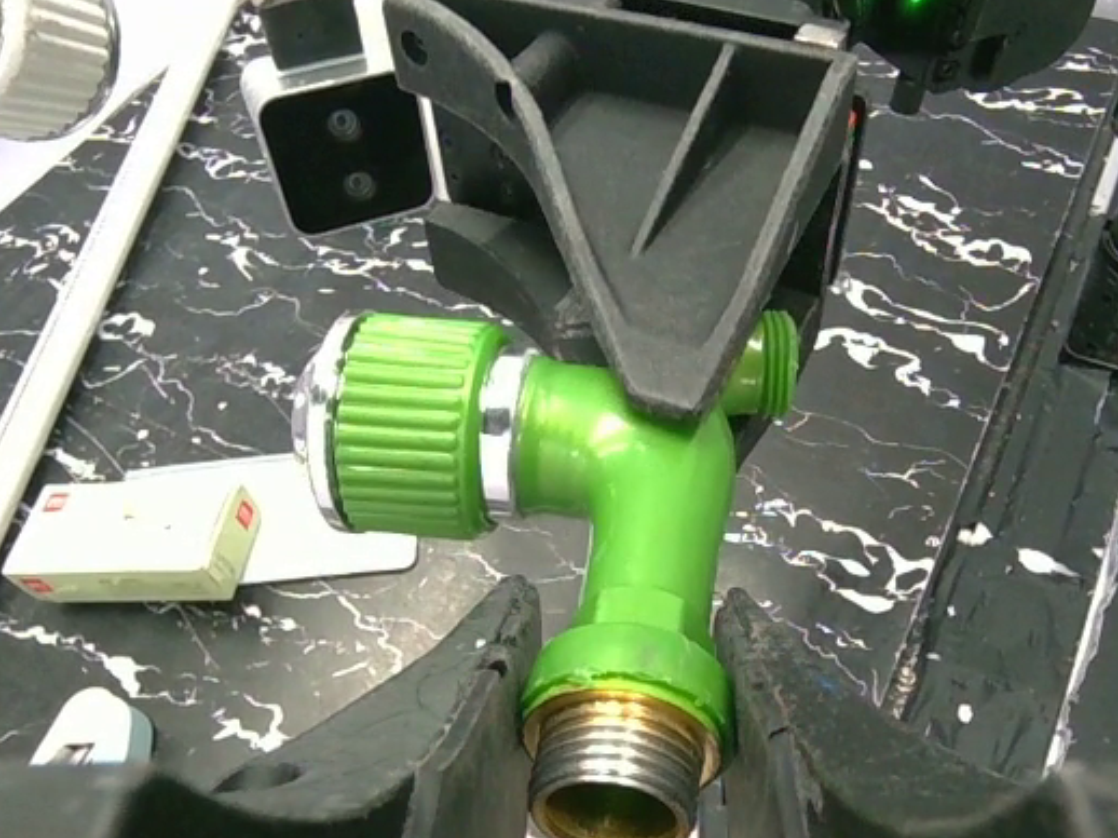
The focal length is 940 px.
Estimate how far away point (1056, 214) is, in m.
0.585
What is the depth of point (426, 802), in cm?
6.8
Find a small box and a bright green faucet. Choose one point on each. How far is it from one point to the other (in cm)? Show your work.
Small box: at (128, 541), depth ≈ 45.5 cm
Bright green faucet: at (465, 433), depth ≈ 14.1 cm
Gap across the image ≈ 22.7 cm
Depth gap = 45.5 - 14.1 = 31.4 cm
Straight-line distance = sqrt(gap across the image^2 + depth gap^2) = sqrt(22.7^2 + 31.4^2) = 38.7 cm
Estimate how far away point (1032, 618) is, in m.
0.443
